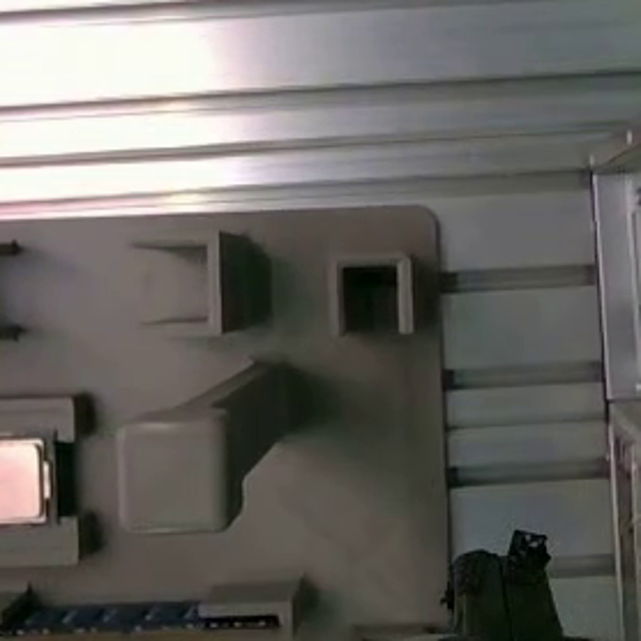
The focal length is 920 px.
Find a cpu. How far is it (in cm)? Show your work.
Pixel: (1, 480)
Opposite edges: (8, 436), (8, 524)
Size in pixels = 524 - 436 = 88 px
Physical size ~ 3.4 cm
Distance = focal length * physical size / size in pixels = 920 * 3.4 / 88 = 35.5 cm
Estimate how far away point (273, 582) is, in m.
0.367
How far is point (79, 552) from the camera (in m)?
0.357
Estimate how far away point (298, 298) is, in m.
0.373
